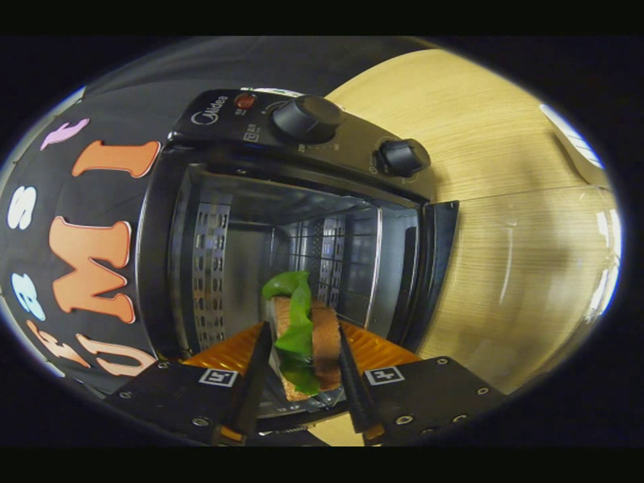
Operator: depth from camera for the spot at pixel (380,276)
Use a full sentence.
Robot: Seen from the camera, the spot at pixel (380,276) lies at a depth of 7.7in.
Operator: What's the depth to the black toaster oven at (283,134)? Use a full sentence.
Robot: The black toaster oven at (283,134) has a depth from the camera of 4.2in.
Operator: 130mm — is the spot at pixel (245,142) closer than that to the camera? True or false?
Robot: true
